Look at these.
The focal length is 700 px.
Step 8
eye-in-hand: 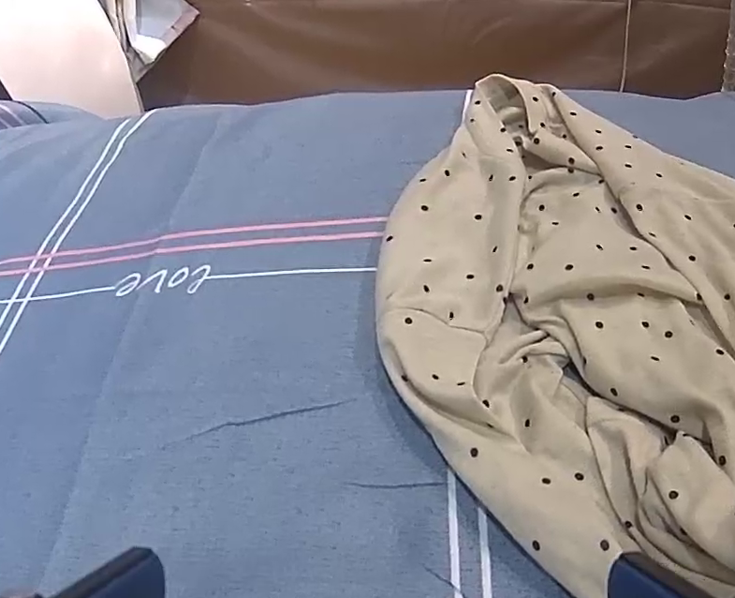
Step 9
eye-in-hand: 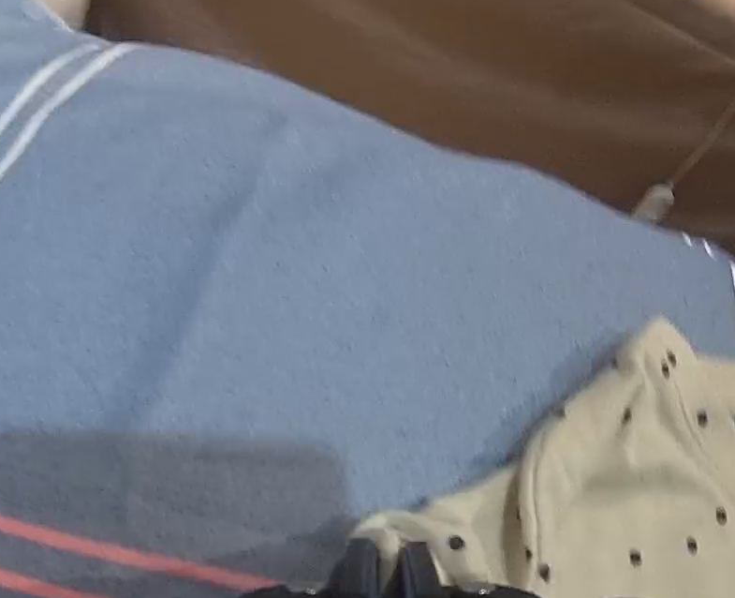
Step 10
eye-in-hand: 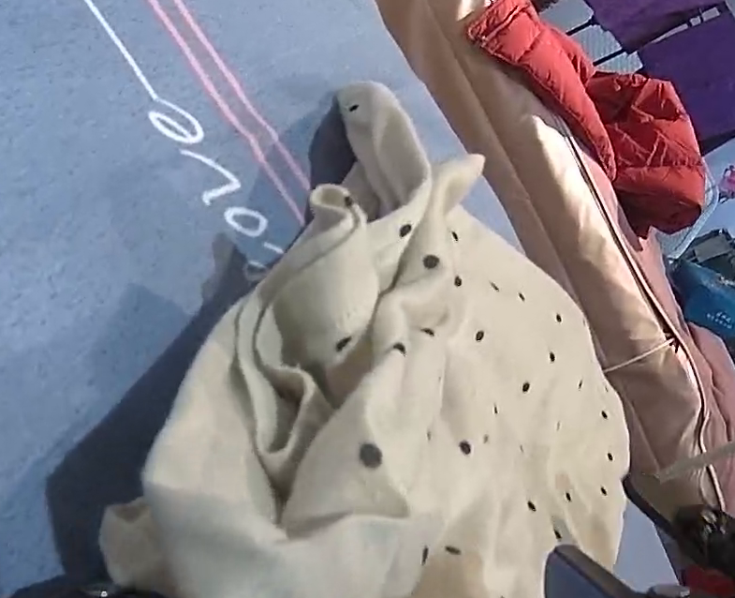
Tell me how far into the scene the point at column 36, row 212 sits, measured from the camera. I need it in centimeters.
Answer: Looking through the camera, the point at column 36, row 212 is about 10.5 cm away.
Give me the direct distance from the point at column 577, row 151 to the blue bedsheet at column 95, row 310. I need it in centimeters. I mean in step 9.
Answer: The real-world distance between the point at column 577, row 151 and the blue bedsheet at column 95, row 310 is approximately 81.7 cm.
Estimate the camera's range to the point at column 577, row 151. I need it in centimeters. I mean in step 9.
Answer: From the lens, the point at column 577, row 151 is about 90.0 cm away.
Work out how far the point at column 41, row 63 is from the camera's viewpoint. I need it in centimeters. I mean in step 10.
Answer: From where the picture was taken, the point at column 41, row 63 is about 11.9 cm away.
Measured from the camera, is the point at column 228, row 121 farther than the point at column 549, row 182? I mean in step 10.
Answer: nope
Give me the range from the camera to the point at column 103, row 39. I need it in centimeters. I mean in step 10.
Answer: The point at column 103, row 39 has a depth from the camera of 13.6 cm.
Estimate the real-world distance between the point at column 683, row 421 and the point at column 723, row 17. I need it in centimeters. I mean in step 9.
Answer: Between the point at column 683, row 421 and the point at column 723, row 17, the distance is 73.5 cm.
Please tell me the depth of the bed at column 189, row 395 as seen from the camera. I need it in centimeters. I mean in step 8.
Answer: The range from the camera to the bed at column 189, row 395 is 36.6 cm.
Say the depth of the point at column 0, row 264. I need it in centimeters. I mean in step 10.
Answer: From where the picture was taken, the point at column 0, row 264 is about 9.5 cm away.
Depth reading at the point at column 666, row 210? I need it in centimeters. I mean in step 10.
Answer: The photo places the point at column 666, row 210 at a depth of 102.9 cm.
